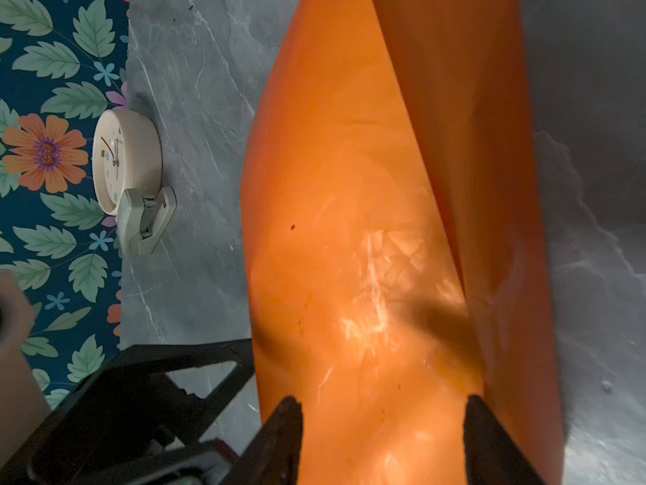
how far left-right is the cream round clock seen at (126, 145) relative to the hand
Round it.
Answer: Left by 30 cm
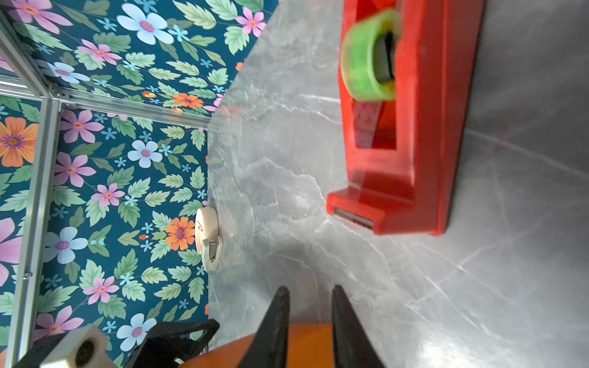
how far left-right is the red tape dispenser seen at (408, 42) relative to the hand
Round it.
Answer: Right by 5 cm
